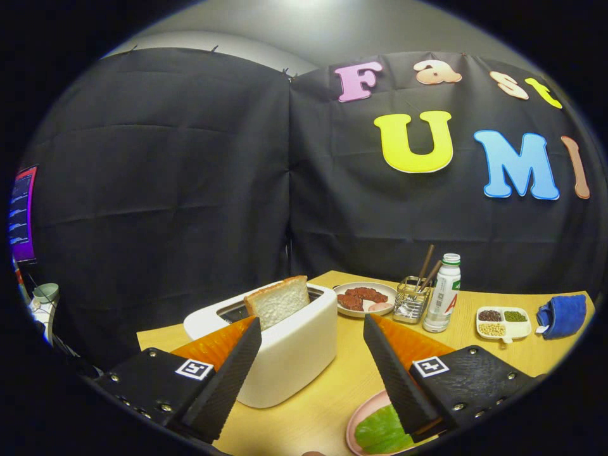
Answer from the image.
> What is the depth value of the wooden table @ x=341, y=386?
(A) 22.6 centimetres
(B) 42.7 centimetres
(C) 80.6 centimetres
A
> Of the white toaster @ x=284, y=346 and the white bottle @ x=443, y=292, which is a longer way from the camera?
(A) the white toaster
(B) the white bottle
B
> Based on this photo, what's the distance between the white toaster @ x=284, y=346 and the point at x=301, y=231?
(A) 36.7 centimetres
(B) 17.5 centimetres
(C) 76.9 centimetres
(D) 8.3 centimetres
C
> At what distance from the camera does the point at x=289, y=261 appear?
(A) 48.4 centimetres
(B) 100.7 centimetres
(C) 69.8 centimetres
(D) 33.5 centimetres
B
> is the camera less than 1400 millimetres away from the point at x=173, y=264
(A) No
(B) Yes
B
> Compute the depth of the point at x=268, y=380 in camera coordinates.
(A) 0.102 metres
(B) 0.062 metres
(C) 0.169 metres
C
